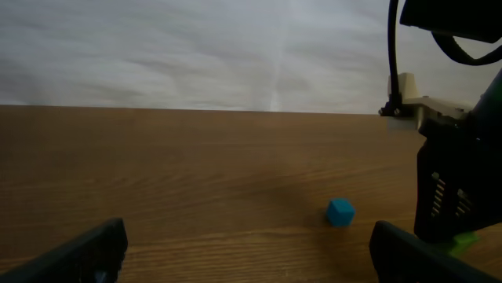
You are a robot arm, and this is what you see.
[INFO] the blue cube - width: 3.8 centimetres
